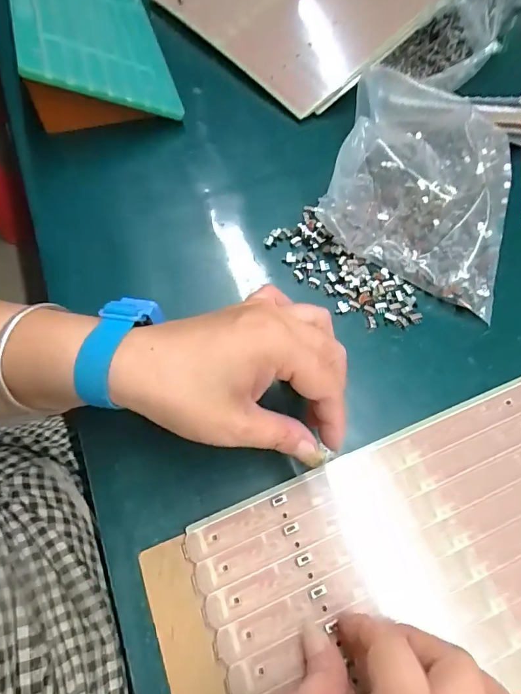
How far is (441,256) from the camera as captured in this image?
13.35 inches

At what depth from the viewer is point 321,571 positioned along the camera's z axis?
0.789 feet

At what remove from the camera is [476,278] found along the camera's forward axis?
0.331 m

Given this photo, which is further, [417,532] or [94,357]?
[417,532]

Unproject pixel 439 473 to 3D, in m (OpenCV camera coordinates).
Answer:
(0.111, 0.079, 0.266)

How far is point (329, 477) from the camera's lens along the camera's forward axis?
0.863ft

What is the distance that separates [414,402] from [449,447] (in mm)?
36

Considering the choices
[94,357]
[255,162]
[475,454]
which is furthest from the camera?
[255,162]

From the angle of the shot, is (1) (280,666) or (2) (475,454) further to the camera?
(2) (475,454)

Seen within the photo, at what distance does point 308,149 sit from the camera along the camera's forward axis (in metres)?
0.413

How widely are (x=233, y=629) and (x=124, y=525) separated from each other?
86mm

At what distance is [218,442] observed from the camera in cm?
21.5

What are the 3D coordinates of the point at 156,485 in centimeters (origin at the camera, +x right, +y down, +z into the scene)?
(-6.5, 8.8, 26.9)

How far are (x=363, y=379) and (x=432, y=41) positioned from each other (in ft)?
1.386

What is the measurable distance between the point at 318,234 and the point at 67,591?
313 millimetres

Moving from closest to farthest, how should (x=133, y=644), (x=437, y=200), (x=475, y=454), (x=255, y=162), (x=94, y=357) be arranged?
(x=94, y=357)
(x=133, y=644)
(x=475, y=454)
(x=437, y=200)
(x=255, y=162)

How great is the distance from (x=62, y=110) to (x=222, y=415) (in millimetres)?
345

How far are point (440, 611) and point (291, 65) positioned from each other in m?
0.508

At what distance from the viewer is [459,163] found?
15.34 inches

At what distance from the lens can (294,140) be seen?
422 mm

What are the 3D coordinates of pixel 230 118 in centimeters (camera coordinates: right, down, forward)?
(-3.1, -23.3, 44.0)

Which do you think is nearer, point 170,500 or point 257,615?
point 257,615

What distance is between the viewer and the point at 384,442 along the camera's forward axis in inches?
10.81
